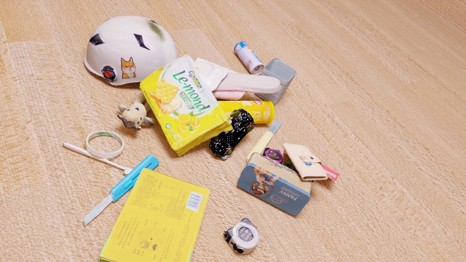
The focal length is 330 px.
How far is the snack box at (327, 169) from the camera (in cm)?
91.4
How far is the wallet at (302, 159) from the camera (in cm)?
83.8
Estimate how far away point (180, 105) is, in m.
0.83
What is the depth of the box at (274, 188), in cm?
81.5
